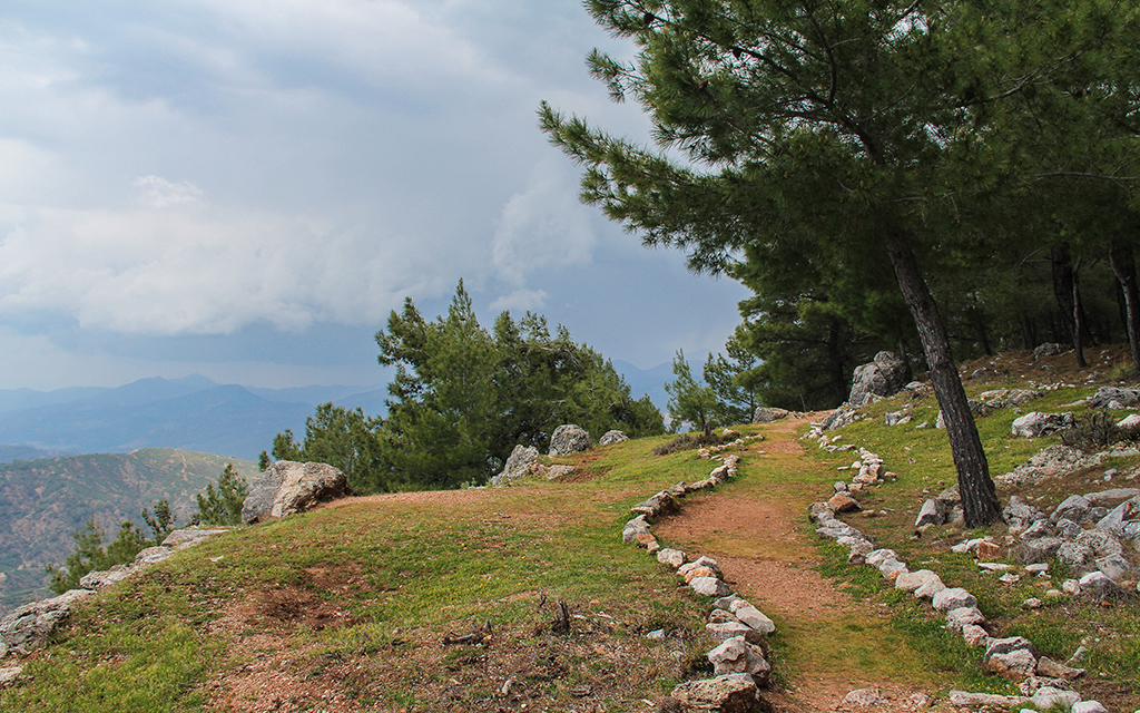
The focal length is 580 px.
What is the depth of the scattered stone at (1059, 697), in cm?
443.0
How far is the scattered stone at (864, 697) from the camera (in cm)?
505.5
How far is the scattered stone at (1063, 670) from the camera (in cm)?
486.3
